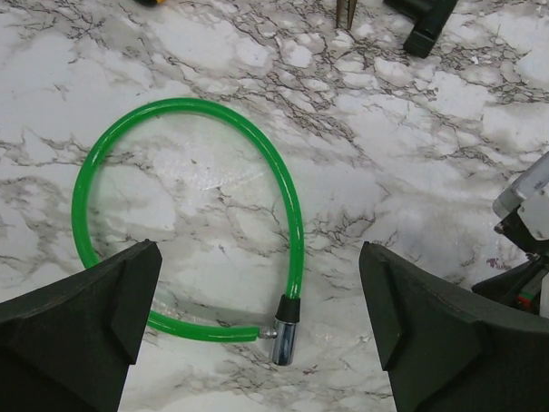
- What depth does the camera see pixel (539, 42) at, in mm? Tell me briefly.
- Pixel (539, 42) lies at roughly 348 mm from the camera.
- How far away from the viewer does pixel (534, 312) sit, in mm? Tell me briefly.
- The distance between the lens and pixel (534, 312) is 192 mm.
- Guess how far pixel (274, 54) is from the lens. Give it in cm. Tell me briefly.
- The range from the camera to pixel (274, 54) is 33.4 cm.
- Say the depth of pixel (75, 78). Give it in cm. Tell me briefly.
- The camera is separated from pixel (75, 78) by 32.4 cm.
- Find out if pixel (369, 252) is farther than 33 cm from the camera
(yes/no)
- no
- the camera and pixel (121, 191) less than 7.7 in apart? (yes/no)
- no
